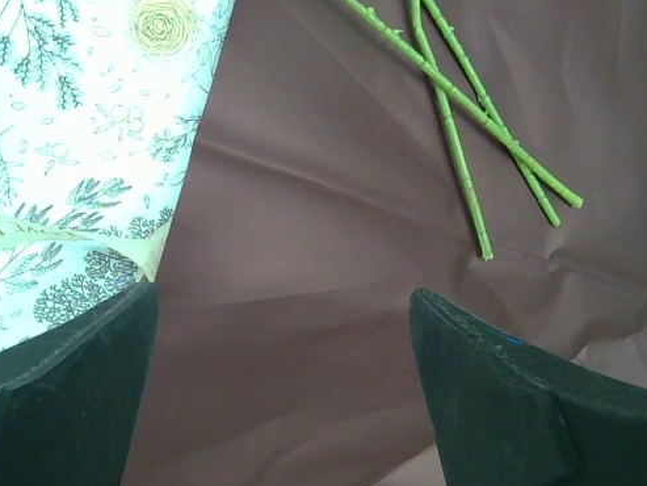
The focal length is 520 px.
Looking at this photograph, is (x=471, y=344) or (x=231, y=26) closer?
(x=471, y=344)

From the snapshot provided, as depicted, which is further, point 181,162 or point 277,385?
point 277,385

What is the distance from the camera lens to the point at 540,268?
13.44 inches

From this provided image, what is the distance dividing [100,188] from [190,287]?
0.235ft

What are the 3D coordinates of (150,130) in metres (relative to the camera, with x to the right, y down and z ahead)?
(-0.093, -0.060, 0.268)

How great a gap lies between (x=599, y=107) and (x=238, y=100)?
0.229 metres

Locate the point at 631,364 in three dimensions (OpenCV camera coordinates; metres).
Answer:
(0.215, 0.085, 0.374)

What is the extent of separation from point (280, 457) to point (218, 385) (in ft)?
0.204

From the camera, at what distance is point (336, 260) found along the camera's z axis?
0.305 m

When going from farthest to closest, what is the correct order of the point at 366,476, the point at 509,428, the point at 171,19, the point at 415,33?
1. the point at 366,476
2. the point at 415,33
3. the point at 171,19
4. the point at 509,428

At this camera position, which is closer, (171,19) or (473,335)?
(473,335)

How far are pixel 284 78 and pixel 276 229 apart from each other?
0.273 feet

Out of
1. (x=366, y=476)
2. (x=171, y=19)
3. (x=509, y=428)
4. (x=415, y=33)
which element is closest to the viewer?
(x=509, y=428)

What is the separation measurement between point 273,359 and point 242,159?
11.4 centimetres

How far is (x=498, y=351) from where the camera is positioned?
97 mm

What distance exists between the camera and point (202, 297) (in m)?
0.271

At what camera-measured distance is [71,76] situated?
0.254m

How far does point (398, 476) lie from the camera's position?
13.32 inches

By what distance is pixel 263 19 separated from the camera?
0.269 meters

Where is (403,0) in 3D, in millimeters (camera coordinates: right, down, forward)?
(44, -135, 287)

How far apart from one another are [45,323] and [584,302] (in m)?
0.337

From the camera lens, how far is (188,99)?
0.888 feet

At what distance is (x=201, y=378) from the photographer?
0.919 ft
